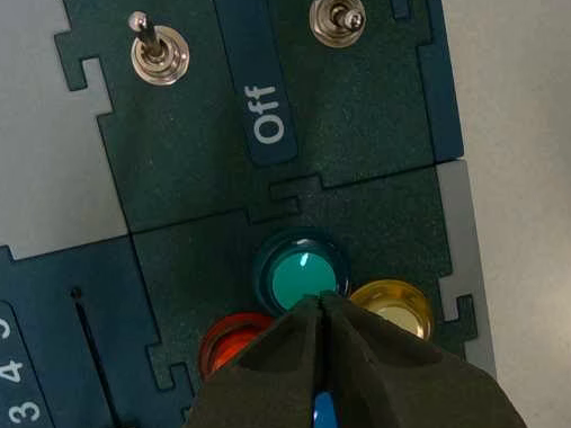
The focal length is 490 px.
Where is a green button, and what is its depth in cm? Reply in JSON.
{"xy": [303, 274], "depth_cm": 14.9}
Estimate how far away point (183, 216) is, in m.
0.150
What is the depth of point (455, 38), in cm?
22.9
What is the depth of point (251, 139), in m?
0.148
